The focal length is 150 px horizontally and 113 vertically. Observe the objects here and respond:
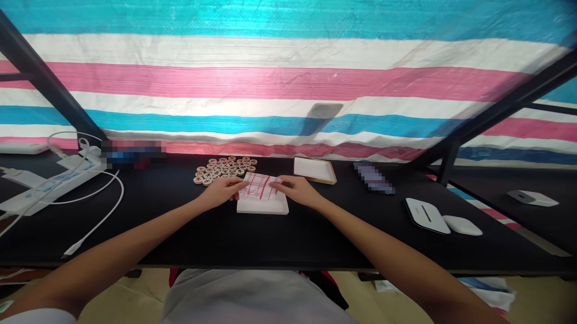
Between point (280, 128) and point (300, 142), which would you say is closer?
point (280, 128)

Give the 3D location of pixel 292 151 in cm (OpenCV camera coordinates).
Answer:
(1.1, -4.7, 55.2)

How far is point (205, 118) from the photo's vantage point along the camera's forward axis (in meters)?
0.345

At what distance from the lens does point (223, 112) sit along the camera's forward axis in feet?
1.104

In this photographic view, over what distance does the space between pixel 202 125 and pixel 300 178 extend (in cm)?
32.0

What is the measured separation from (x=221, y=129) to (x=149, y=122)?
0.662ft

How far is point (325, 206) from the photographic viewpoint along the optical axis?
13.14 inches

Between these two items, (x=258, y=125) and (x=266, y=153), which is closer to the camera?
(x=258, y=125)

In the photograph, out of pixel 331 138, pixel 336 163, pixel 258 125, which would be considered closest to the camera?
pixel 258 125

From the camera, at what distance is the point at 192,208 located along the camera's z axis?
0.782 feet

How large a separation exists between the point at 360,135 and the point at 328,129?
4.44 inches

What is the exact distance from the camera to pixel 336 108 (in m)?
0.401

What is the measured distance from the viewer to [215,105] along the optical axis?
1.037ft

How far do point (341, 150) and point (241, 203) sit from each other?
438 mm

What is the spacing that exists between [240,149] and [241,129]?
0.415ft

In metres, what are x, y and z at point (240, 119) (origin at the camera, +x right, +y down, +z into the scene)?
(-0.123, -0.148, 0.369)

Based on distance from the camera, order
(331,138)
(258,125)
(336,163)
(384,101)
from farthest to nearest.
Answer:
1. (336,163)
2. (331,138)
3. (384,101)
4. (258,125)

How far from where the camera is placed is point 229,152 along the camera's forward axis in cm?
50.1

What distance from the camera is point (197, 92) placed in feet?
0.936

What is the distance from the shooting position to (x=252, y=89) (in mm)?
312

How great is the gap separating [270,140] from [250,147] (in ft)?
0.274

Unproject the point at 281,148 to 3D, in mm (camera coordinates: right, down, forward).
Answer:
(-28, -59, 519)

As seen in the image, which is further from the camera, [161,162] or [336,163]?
[336,163]
